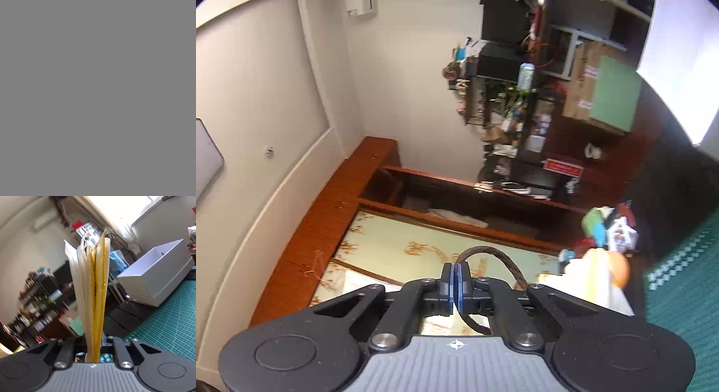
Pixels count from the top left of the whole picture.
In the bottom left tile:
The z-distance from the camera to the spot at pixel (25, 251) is 1.9 m.
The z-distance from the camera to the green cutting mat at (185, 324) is 0.2 m.
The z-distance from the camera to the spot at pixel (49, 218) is 1.8 m.
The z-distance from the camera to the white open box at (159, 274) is 0.3 m.
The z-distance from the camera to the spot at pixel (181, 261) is 0.3 m.
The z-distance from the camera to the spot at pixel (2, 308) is 1.9 m.
